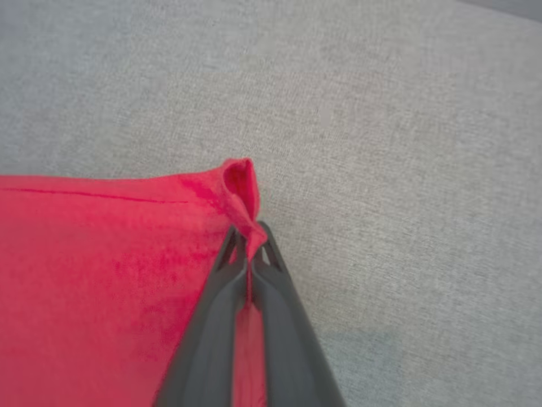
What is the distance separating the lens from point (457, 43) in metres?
0.206

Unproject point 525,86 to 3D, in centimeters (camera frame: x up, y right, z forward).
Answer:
(8.0, 17.3, 20.0)

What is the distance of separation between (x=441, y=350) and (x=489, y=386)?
3.4 cm

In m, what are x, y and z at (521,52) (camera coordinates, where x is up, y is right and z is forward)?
(0.107, 0.177, 0.207)

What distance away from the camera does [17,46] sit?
19.3cm

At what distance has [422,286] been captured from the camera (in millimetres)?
173

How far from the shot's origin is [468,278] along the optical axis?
0.174 metres

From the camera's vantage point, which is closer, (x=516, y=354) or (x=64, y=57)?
(x=516, y=354)

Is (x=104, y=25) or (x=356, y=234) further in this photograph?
(x=104, y=25)

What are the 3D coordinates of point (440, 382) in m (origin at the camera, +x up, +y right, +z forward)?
(-0.102, 0.096, 0.166)

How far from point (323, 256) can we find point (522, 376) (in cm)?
13.3

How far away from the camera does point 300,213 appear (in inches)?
6.93

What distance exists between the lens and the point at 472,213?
7.11 inches

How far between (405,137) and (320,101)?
5.9 cm

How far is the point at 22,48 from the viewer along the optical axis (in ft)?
0.631

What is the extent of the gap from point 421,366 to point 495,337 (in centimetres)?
4.6

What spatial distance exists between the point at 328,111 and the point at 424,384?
17.3 cm

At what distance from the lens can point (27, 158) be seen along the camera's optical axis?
177mm

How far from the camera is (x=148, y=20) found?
0.199 meters
